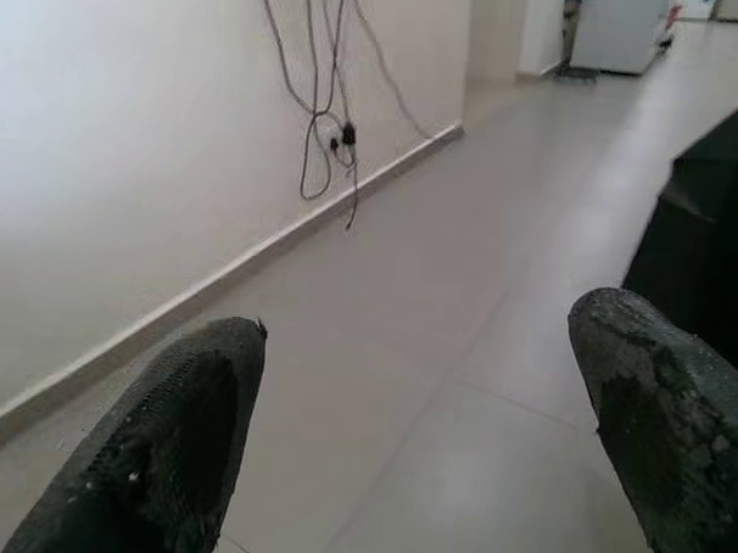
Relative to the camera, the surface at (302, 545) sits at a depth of 32 in.
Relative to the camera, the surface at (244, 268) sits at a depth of 54 in.
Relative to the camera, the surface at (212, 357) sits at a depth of 3 in.
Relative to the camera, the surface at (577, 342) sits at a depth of 4 in.
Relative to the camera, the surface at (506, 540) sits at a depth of 32 in.
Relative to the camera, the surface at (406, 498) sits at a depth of 34 in.
